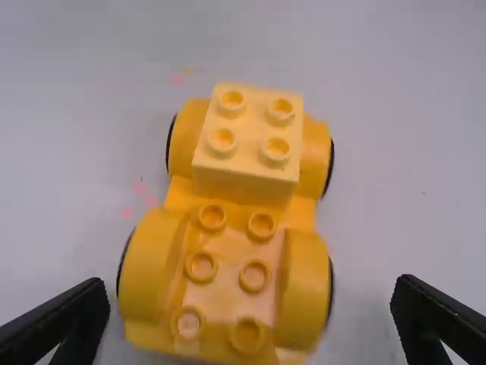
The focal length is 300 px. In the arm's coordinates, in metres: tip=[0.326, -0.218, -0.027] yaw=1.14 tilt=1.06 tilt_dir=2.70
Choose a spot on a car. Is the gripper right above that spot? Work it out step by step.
Car: pixel (234, 289)
Going straight down, the gripper lands at: (251, 293)
Offset right in the picture ~ -0.005 m
Offset up in the picture ~ -0.002 m
Picture right, in the arm's axes = (cos(yaw), sin(yaw)) = (cos(1.14), sin(1.14)) = (0.418, 0.909)
Picture up, in the arm's axes = (-sin(yaw), cos(yaw)) = (-0.909, 0.418)
Move = offset right * picture right + offset up * picture up = -0.005 * (0.418, 0.909) + (-0.002) * (-0.909, 0.418) = (0.000, -0.005) m
New position = tip + move = (0.326, -0.218) + (0.000, -0.005) = (0.326, -0.223) m
Distance to move = sqrt(0.000**2 + (-0.005)**2) = 0.005 m
Lined up (within 0.02 m)? 0.005 < 0.02, so yes
